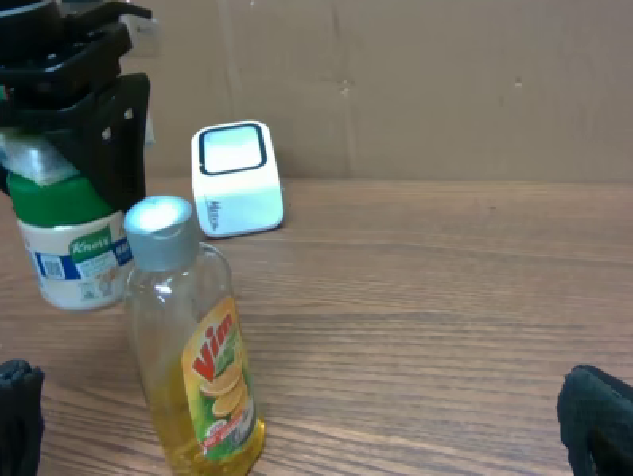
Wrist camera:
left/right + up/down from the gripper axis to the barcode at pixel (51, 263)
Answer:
left 0.144 meters, then down 0.077 meters
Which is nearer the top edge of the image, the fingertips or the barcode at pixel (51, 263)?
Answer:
the barcode at pixel (51, 263)
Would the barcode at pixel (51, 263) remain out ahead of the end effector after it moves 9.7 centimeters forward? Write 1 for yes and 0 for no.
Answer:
1
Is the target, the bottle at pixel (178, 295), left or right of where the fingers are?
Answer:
left
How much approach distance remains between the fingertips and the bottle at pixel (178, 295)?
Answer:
0.124 meters
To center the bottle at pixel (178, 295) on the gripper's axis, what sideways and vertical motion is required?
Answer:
left 0.062 meters, then down 0.066 meters
